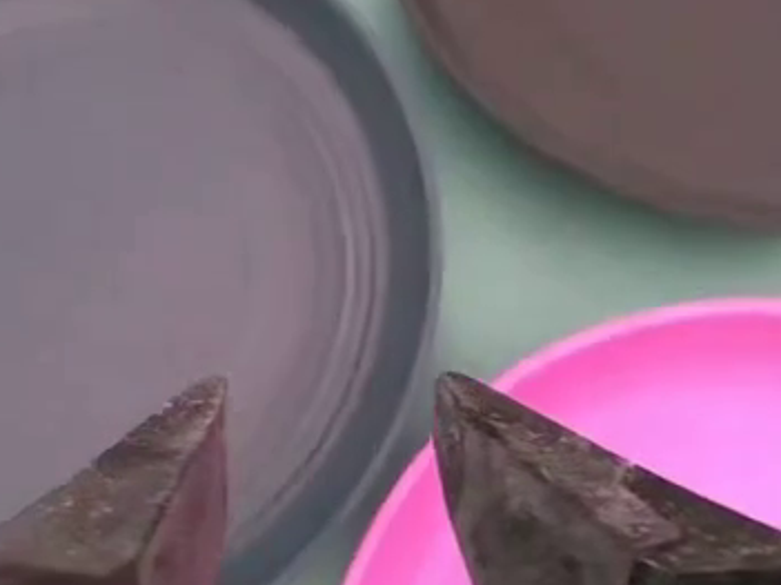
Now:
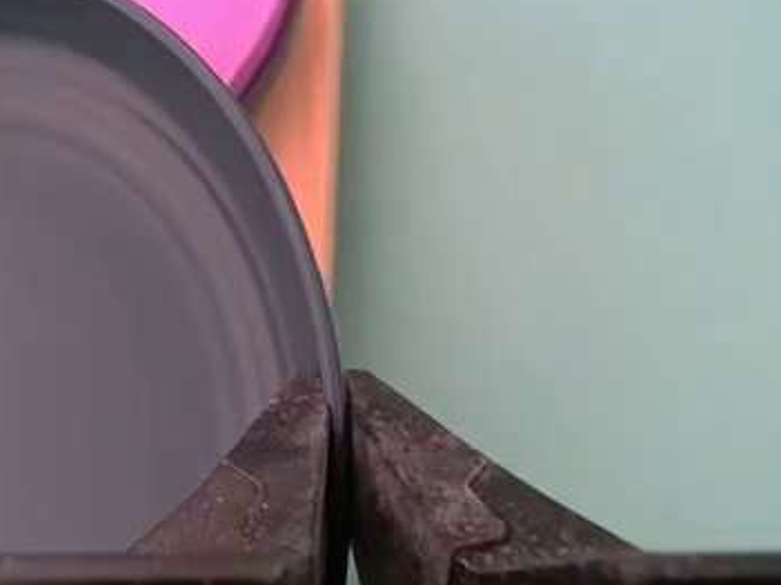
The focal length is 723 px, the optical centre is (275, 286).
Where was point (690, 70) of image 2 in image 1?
out of view
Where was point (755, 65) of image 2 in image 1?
out of view
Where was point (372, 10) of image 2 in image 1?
out of view
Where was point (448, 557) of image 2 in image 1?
on the gripper
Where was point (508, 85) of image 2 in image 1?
out of view
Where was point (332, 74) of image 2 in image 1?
out of view
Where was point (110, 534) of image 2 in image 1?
out of view
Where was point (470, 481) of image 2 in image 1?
on the gripper
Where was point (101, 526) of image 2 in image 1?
out of view
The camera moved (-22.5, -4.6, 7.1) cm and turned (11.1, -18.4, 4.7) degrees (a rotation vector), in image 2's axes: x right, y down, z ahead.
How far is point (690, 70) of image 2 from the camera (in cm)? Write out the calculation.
Match in image 1: out of view, so can't triangulate
Estimated depth ≈ 24.8 cm
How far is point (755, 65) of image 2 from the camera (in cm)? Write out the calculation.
Match in image 1: out of view, so can't triangulate
Estimated depth ≈ 24.0 cm
